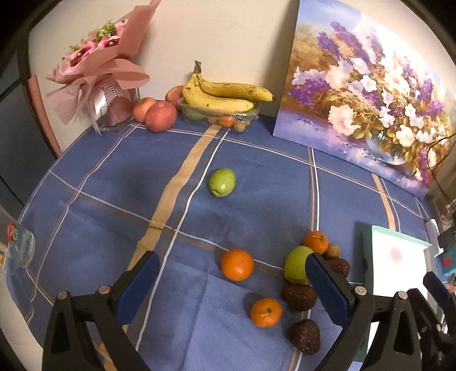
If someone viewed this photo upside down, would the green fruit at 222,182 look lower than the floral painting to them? no
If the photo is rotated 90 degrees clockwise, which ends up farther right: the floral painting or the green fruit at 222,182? the floral painting
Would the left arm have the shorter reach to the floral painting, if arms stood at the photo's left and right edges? no
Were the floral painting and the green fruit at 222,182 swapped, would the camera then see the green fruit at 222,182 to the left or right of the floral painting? right
